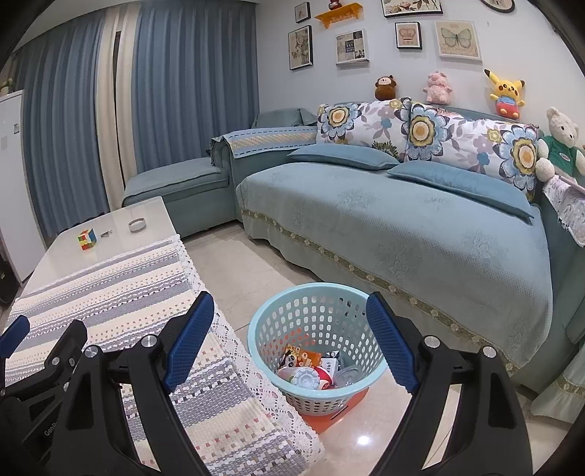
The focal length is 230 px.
> Find which of the surface at [464, 196] and the surface at [351, 75] lies farther from the camera.
surface at [351, 75]
> Which has the larger depth value, the blue sofa located at [402, 227] or the surface at [111, 136]?
surface at [111, 136]
> Distance of the blue sofa located at [402, 227] relative to the light blue perforated basket located at [314, 322]? [millimeters]
352
> Where along the depth axis is the light blue perforated basket located at [314, 322], counting from the camera? [millimeters]
528
> I'd like the distance from the camera to the surface at [363, 92]. [millimeters]
1352
> Check: the surface at [295, 304] nearer than 290 mm to camera? Return a boolean.
False
> distance from camera to the surface at [228, 118]? [millimeters]
2203
> How far are the surface at [351, 75] and the surface at [313, 273] from each other? [millimeters]
1483
